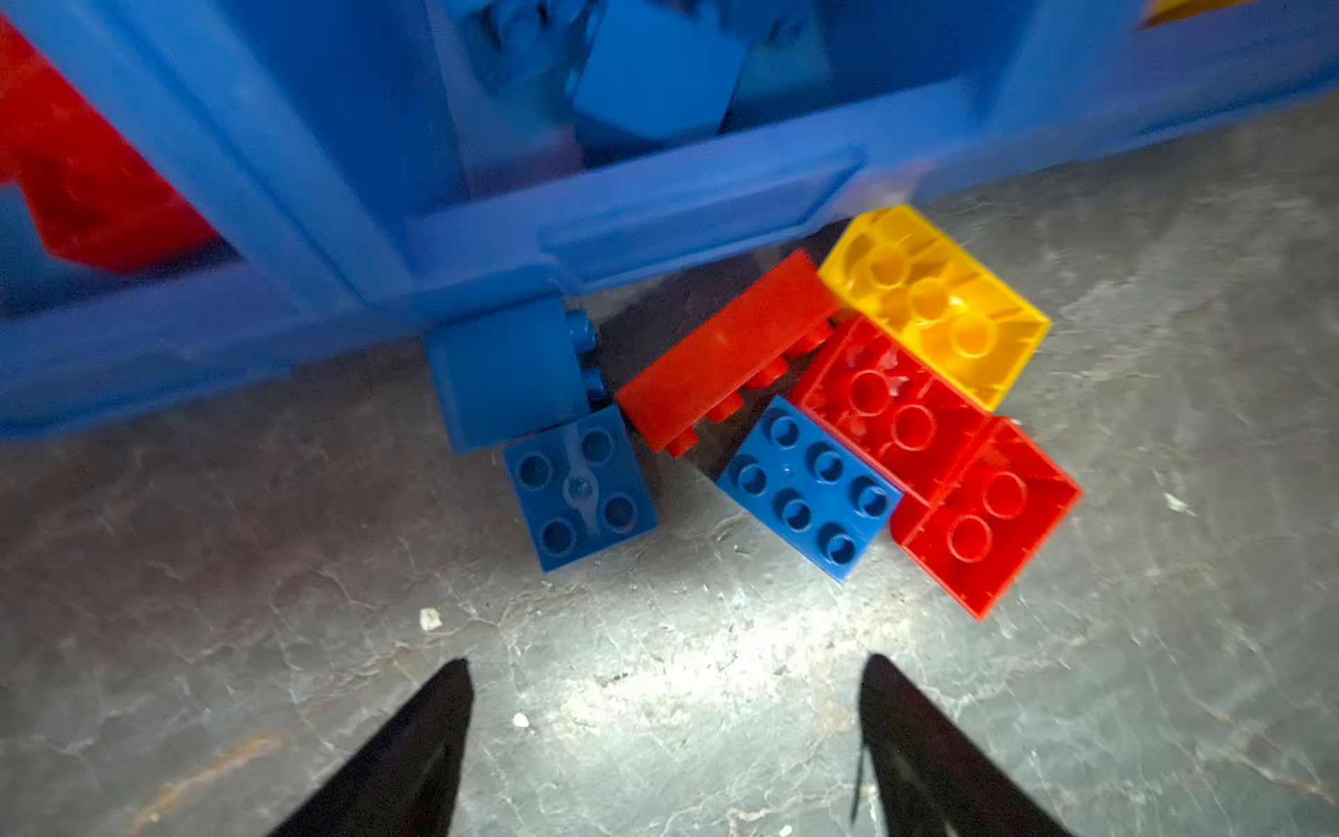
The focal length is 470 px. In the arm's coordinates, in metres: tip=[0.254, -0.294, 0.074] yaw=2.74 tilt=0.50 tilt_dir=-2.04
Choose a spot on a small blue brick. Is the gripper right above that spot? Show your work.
Small blue brick: pixel (802, 483)
Going straight down, the gripper lands at: (658, 580)
Gap right in the picture: about 0.043 m
Gap up in the picture: about 0.032 m
Picture right, in the arm's axes = (cos(yaw), sin(yaw)) = (cos(2.74), sin(2.74)) = (-0.920, 0.391)
Picture up, in the arm's axes = (-sin(yaw), cos(yaw)) = (-0.391, -0.920)
Move = gap right * picture right + gap up * picture up = 0.043 * (-0.920, 0.391) + 0.032 * (-0.391, -0.920) = (-0.052, -0.013) m
Target = tip + move = (0.254, -0.294) + (-0.052, -0.013) = (0.202, -0.307) m
Distance to move = sqrt((-0.052)^2 + (-0.013)^2) = 0.054 m
Lined up (within 0.02 m)? 0.054 >= 0.02, so no
